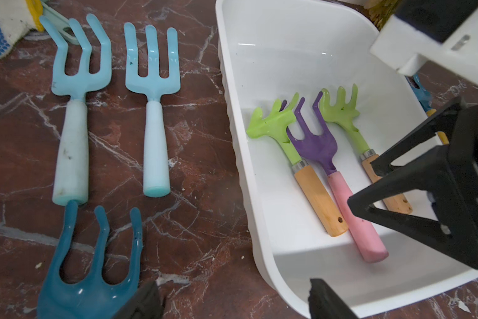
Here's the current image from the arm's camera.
> Could the gripper sweep through the whole right half of the photo and hit the pink handle at pixel (374, 252)?
[A] no
[B] yes
B
> If this photo were cut into a left photo and a right photo, which one, right or left, would the wooden handle at pixel (320, 198) mostly fit into?
[A] left
[B] right
B
> To push the wooden handle at pixel (320, 198) off the nearer of the photo's left and right edges, which side of it do I poke, right or left?
[A] right
[B] left
B
